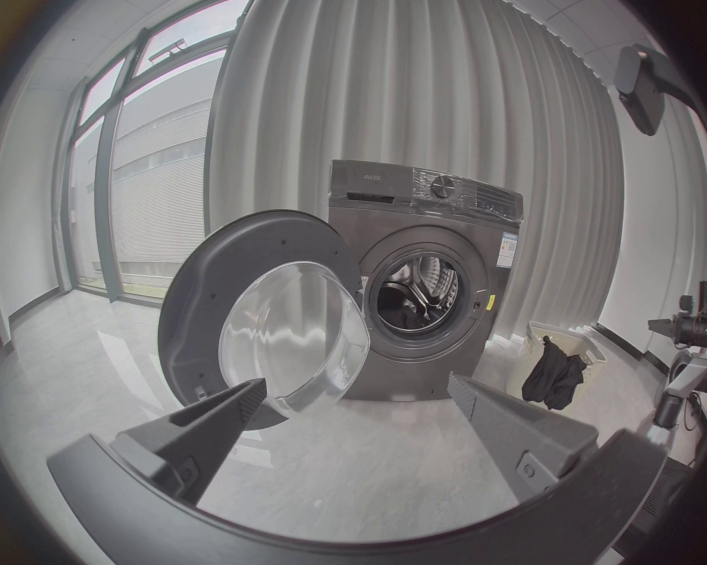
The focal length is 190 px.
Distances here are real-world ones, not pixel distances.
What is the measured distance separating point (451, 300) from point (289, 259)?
57.4 centimetres

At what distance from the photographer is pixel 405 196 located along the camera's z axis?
45.6 centimetres

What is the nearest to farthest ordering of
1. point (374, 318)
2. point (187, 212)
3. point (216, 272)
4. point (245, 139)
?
point (216, 272)
point (374, 318)
point (245, 139)
point (187, 212)

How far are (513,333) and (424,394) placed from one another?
0.937 m

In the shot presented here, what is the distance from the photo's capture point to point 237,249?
22.9 cm

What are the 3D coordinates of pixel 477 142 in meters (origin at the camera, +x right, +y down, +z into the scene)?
(0.640, -0.720, 0.752)

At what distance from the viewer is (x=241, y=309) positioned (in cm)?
25.2

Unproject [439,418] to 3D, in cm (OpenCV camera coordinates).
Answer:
(33.9, 54.2, 63.2)

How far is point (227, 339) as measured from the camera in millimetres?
243

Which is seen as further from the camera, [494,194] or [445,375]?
[445,375]

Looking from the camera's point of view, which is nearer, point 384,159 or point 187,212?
point 384,159

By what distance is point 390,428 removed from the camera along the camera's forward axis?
23.58 inches

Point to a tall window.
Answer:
(144, 176)

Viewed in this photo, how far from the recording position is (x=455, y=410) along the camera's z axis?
66.1 centimetres

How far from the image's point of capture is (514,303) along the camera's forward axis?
106.3 cm

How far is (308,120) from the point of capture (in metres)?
0.699

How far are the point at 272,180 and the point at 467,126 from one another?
3.237ft

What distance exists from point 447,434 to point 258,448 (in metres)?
0.668
